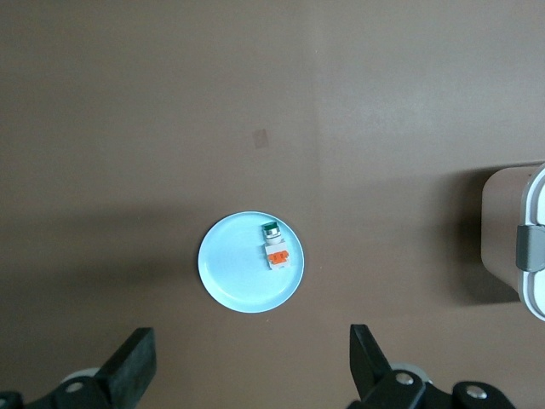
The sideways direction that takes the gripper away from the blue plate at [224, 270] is right.
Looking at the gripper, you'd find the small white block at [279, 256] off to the right in this shot.
